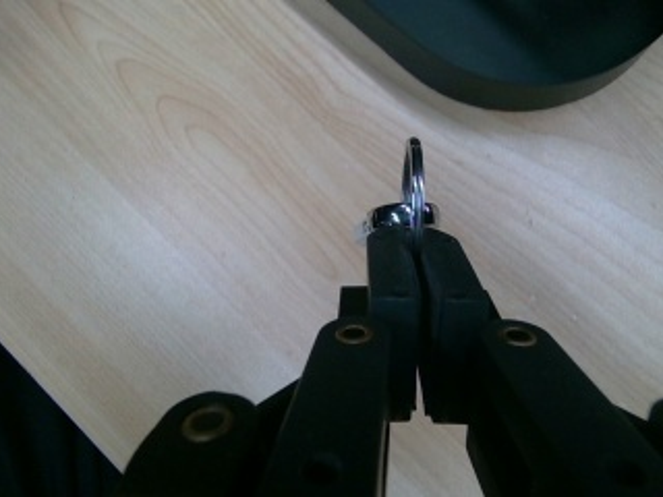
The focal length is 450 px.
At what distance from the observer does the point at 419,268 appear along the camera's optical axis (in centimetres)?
9.3

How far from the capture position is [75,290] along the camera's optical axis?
22.8 cm

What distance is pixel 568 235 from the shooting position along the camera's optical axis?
196mm

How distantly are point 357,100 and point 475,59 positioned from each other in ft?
0.195

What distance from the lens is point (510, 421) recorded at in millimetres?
59

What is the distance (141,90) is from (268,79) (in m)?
0.064

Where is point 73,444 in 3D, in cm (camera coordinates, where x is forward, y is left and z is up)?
(23.2, 12.6, -9.6)

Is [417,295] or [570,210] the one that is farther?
[570,210]

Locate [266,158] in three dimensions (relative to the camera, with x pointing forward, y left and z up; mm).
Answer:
(219, 31, 43)

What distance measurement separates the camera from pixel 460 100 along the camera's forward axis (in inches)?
8.09

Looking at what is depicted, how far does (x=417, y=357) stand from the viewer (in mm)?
79

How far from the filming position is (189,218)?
8.75 inches

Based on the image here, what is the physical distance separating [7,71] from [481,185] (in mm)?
245

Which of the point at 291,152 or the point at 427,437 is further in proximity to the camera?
the point at 291,152

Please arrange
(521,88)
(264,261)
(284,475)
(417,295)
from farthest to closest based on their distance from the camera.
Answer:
(264,261), (521,88), (417,295), (284,475)

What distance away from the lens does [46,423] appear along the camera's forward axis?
9.25 inches

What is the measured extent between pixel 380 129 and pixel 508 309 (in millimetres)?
103
